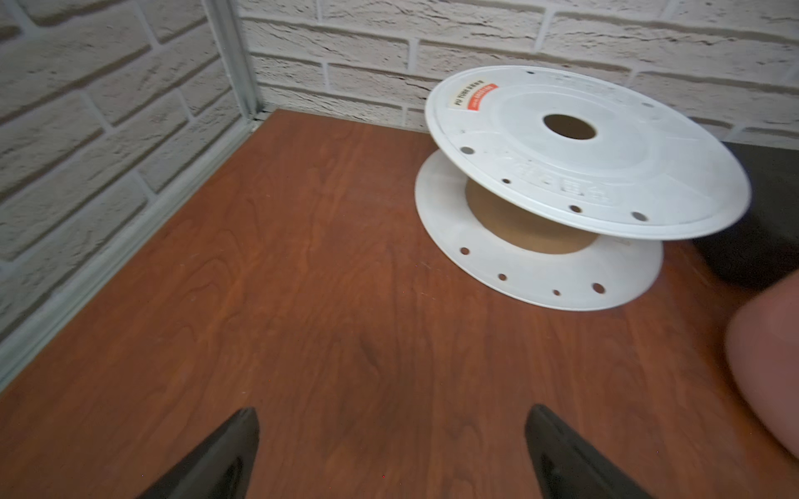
The left-right offset of the spool near (570, 172) with respect to the end effector is 15.3cm right.
In the wrist camera frame, the gripper points at the spool near (570, 172) by going up.
The distance between the lens and the spool near (570, 172) is 24.2cm.
